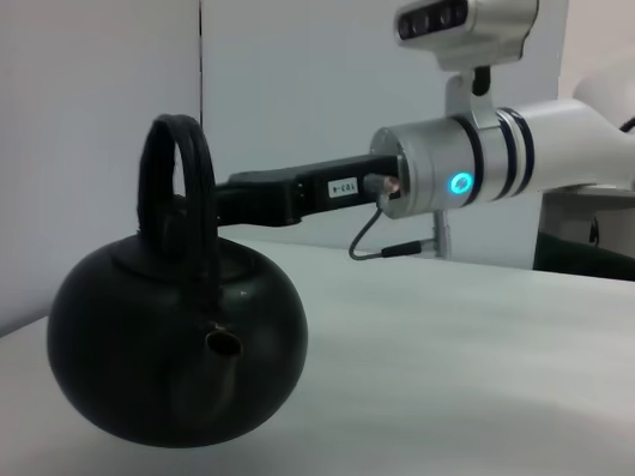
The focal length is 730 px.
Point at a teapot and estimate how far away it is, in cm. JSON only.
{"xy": [177, 329], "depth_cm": 30.9}
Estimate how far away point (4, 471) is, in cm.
40.9
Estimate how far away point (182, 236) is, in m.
0.324
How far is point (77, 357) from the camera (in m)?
0.321
